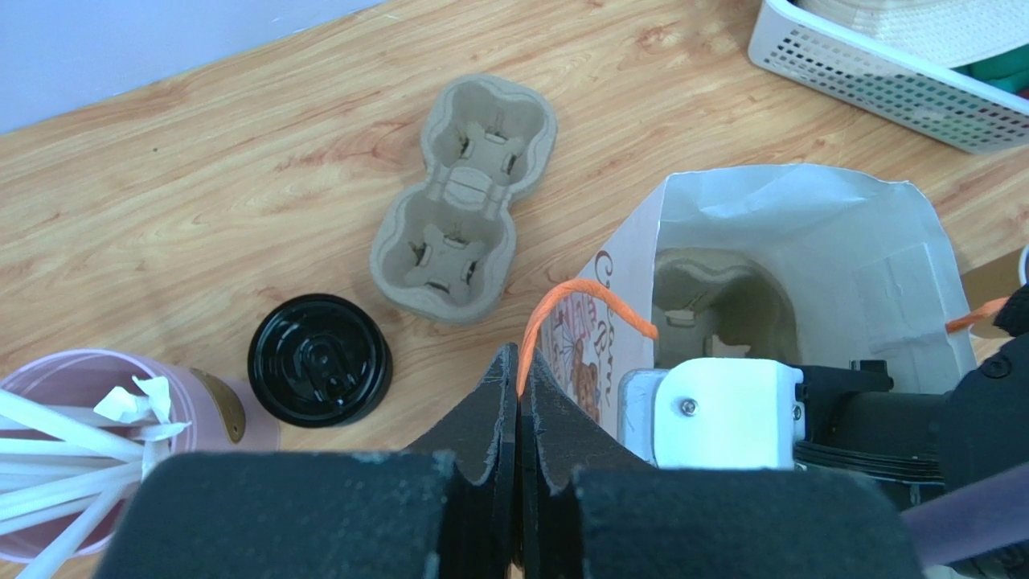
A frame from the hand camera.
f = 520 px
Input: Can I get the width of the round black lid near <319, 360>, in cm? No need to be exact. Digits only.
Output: 9
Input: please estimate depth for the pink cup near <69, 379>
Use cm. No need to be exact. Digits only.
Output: 29
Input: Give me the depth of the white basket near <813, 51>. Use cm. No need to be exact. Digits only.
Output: 49
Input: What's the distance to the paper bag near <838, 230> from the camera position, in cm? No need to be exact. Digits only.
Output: 24
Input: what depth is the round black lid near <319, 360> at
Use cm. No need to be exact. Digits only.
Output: 36
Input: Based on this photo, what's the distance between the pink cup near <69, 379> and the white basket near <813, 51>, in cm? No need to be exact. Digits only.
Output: 63
